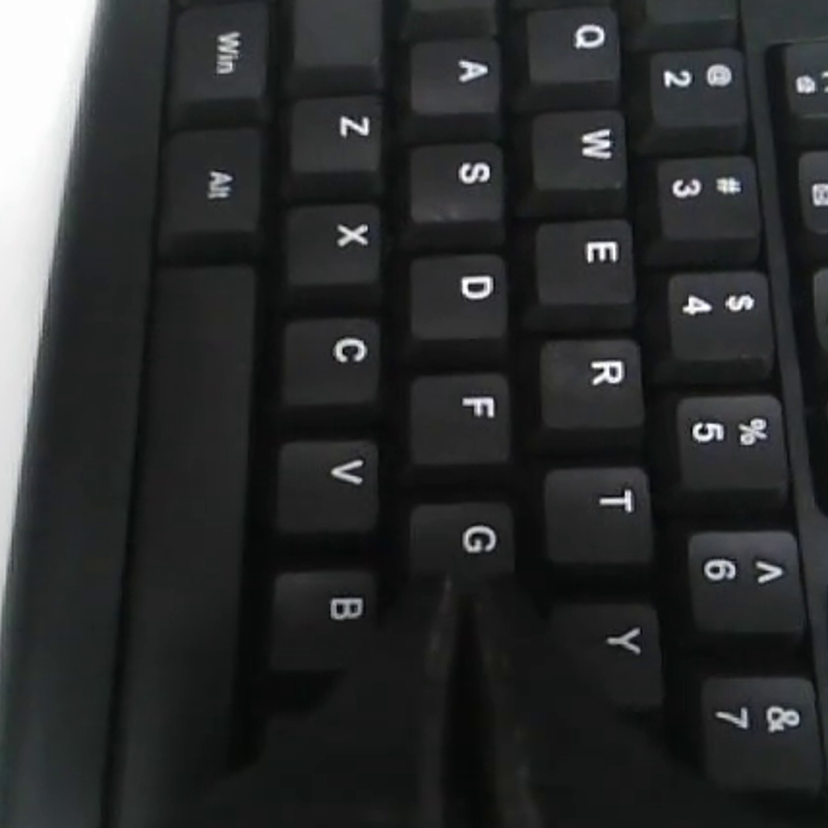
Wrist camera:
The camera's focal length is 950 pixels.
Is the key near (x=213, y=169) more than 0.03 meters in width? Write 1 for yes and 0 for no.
0
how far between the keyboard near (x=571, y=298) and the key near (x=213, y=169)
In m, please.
0.061
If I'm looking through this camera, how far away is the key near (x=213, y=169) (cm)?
15.1
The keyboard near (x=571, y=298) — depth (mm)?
140
